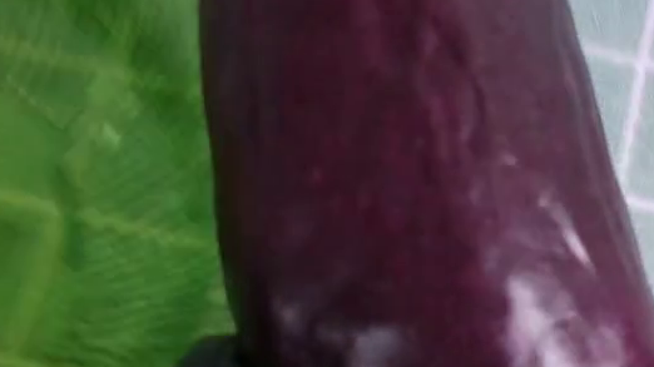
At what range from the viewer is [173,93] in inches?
11.73

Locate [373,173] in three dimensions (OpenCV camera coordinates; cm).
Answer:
(0.4, -0.1, 9.6)

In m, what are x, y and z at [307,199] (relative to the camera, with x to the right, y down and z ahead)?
(-0.002, 0.001, 0.098)

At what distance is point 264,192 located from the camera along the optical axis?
101mm

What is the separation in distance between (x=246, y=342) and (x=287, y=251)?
0.037 feet

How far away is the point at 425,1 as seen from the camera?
0.320 feet

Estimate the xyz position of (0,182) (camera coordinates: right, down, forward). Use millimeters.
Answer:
(-82, -1, 298)

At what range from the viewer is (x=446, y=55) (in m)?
0.10

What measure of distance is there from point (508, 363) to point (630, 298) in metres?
0.01

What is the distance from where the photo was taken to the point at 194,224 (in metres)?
0.29

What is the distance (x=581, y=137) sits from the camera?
0.10 meters

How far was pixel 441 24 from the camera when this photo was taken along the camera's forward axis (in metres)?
0.10

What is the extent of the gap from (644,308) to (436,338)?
20mm

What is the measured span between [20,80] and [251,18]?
0.700 feet

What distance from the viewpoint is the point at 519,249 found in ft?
0.30

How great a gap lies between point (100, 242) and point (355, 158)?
8.05 inches

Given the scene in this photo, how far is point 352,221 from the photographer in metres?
0.10
